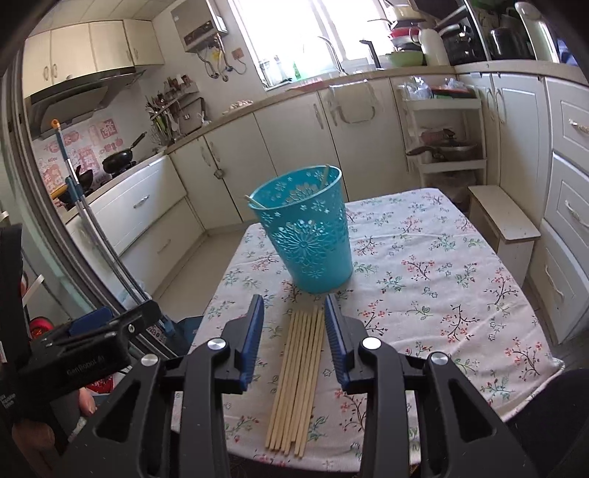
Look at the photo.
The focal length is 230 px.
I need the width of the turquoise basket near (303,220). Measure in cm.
10.4

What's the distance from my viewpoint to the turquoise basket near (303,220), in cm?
25.5

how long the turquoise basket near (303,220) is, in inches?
7.5

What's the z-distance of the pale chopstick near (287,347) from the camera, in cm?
27.1

